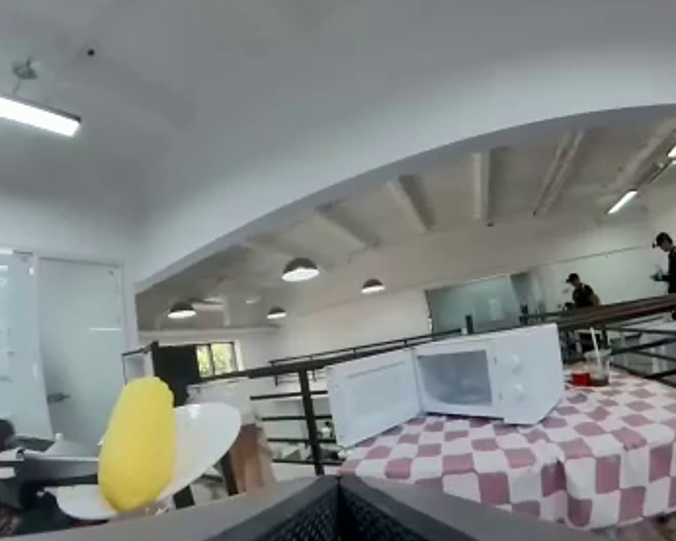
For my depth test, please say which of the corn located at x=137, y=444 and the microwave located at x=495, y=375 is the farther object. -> It's the microwave.
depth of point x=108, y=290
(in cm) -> Around 273.4 cm.
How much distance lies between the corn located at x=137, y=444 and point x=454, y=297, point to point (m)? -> approx 6.190 m
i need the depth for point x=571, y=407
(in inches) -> Its depth is about 26.3 in.
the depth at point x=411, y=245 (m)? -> 6.064 m from the camera.
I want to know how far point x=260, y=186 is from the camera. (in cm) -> The camera is 237.8 cm from point x=260, y=186.
